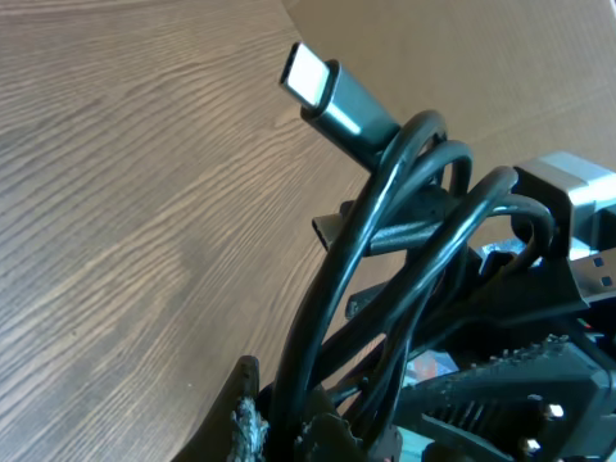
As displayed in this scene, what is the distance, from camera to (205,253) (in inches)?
17.14

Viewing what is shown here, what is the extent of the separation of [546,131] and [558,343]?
26.20 inches

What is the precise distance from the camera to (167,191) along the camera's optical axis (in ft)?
1.380

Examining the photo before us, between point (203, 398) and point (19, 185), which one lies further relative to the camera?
point (203, 398)

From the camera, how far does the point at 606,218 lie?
168 millimetres

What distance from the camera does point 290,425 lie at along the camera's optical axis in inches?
3.21

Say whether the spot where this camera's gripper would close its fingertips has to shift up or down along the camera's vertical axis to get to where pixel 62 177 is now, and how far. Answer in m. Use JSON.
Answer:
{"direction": "up", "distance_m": 0.079}

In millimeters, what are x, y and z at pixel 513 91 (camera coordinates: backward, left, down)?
(-713, -342, -232)

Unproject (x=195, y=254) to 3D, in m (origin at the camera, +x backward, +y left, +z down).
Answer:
(-0.424, 0.116, 0.024)

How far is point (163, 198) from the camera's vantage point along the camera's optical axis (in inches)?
16.34

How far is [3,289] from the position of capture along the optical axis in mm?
279

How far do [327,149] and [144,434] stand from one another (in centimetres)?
52.6

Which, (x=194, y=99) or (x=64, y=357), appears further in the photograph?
(x=194, y=99)

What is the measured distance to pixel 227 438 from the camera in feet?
0.198

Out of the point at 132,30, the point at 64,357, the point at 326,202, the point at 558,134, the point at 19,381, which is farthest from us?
the point at 558,134

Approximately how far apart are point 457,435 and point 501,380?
0.099 feet

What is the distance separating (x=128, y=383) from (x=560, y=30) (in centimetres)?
74.9

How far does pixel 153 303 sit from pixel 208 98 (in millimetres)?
277

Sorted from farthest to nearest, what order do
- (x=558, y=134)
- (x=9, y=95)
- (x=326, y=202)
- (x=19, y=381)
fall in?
(x=558, y=134) > (x=326, y=202) > (x=9, y=95) > (x=19, y=381)

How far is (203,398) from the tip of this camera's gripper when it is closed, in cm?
32.0

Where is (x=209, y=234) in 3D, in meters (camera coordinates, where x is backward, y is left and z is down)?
(-0.449, 0.107, 0.003)

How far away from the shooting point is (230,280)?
17.77 inches

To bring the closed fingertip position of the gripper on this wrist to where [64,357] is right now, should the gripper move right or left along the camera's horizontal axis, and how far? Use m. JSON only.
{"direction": "left", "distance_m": 0.173}

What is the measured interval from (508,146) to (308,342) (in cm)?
78.2

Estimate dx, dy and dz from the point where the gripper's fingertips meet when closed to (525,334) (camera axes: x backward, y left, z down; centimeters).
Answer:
(-9.9, -10.5, 1.3)

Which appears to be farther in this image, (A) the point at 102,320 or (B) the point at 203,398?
(B) the point at 203,398

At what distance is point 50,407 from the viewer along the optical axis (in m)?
0.279
